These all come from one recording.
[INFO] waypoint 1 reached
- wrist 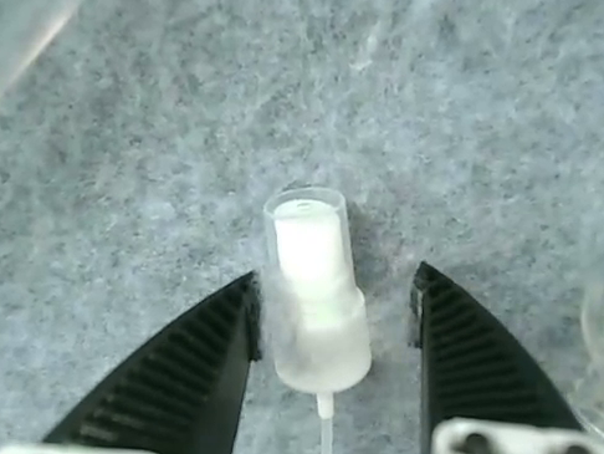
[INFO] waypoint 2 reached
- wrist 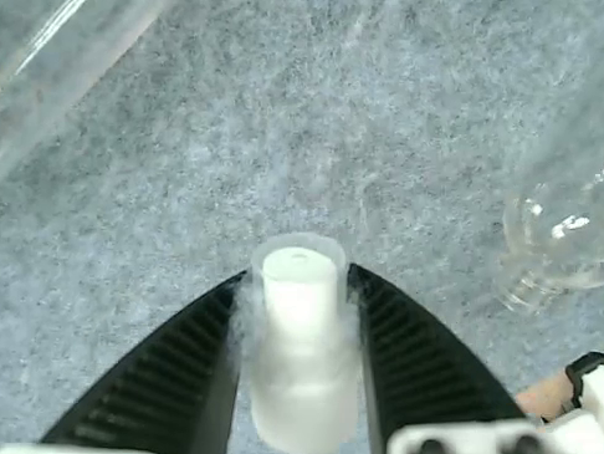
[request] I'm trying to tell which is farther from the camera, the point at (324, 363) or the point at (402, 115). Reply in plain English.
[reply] The point at (402, 115) is more distant.
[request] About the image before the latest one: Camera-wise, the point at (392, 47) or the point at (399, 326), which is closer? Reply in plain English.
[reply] The closer one is the point at (392, 47).
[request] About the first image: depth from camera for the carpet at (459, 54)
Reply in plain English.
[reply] About 11.0 centimetres.
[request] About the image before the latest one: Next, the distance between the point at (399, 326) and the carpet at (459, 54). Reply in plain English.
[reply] Best guess: 6.9 centimetres.
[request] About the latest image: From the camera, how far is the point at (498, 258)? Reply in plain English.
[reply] It's 20.4 centimetres away.
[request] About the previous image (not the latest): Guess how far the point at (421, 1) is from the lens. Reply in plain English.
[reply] Looks like 10.5 centimetres.
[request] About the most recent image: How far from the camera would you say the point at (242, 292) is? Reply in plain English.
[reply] Somewhere near 12.3 centimetres.
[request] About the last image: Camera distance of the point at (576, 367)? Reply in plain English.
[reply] Roughly 23.9 centimetres from the viewpoint.
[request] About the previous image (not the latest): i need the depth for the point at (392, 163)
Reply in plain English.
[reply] 12.2 centimetres, roughly.
